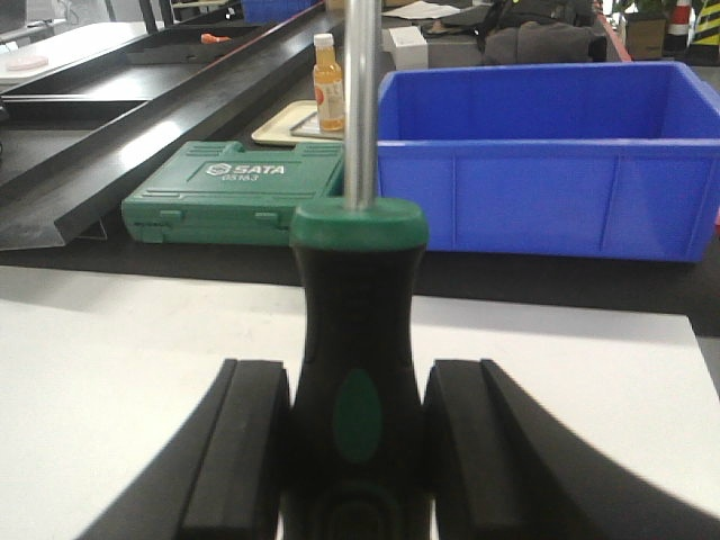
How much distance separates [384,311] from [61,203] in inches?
42.06

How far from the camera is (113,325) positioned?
79.8 centimetres

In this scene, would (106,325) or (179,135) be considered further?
(179,135)

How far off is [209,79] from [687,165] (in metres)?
1.415

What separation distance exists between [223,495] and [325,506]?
0.028 metres

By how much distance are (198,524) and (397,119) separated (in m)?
0.978

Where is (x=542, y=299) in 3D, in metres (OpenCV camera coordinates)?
(0.245, 0.064, 0.743)

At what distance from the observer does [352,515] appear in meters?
0.098

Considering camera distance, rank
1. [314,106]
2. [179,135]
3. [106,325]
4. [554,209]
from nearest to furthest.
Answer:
[554,209], [106,325], [179,135], [314,106]

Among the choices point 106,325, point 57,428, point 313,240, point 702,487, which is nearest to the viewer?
point 313,240

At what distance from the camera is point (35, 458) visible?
0.607 meters

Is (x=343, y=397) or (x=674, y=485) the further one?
(x=674, y=485)

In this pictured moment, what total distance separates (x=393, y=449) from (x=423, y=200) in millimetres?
672

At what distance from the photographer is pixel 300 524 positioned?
0.326ft

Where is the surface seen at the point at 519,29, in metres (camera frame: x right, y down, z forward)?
(0.402, -0.556, 1.403)

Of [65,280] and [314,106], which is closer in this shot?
[65,280]

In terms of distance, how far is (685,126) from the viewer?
812 millimetres

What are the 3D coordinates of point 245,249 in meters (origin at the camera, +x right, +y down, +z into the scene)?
(-0.176, -0.004, 0.873)

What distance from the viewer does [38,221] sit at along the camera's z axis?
3.147ft

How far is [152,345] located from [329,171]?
374 millimetres

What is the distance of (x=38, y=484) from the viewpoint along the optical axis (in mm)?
578

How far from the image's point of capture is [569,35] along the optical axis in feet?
4.307

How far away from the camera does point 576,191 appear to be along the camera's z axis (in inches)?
27.61
